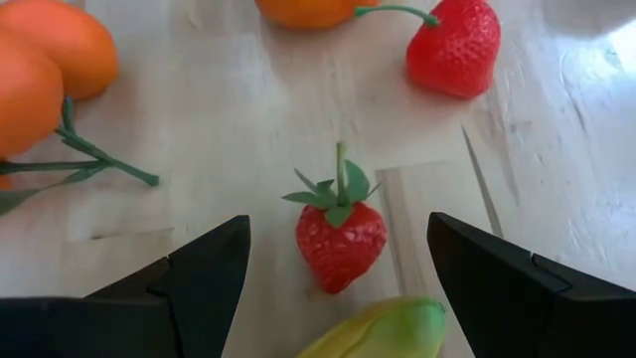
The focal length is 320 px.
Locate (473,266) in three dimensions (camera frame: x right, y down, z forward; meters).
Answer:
(0.040, 0.022, 0.082)

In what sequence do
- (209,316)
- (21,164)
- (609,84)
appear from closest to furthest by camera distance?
(209,316), (21,164), (609,84)

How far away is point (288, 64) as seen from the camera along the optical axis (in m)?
0.157

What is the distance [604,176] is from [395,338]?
0.122m

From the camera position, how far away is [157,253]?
13.1cm

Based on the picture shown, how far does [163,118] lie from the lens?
149 millimetres

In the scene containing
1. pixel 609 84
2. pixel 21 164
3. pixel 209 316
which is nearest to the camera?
pixel 209 316

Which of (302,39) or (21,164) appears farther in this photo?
(302,39)

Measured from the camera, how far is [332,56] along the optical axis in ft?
0.520

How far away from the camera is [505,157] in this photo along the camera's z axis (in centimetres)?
14.3

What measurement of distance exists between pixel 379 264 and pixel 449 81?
81 mm

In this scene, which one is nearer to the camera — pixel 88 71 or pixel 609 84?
pixel 88 71

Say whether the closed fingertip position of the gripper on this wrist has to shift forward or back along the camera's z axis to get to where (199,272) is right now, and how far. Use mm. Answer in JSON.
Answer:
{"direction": "back", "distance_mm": 41}

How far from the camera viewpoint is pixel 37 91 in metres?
0.101

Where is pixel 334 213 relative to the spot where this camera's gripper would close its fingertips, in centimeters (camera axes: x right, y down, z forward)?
(-0.4, -0.6, 0.2)

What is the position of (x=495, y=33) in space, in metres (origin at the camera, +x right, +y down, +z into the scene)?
(0.071, -0.057, 0.127)

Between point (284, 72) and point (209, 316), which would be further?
point (284, 72)

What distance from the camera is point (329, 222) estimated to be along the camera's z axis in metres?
0.109

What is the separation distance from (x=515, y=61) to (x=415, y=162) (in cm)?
7.6

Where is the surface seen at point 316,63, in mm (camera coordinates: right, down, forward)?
(0, -55, 157)

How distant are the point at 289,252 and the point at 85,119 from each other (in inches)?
4.43

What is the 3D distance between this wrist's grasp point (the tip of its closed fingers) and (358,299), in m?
0.034

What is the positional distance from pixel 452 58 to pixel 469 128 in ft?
0.116

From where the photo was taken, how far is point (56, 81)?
0.352 ft

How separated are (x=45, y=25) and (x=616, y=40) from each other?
253 mm

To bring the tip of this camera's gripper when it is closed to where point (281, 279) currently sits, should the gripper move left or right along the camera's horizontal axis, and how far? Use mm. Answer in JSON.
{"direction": "left", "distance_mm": 24}

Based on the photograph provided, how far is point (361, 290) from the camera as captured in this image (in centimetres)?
12.7
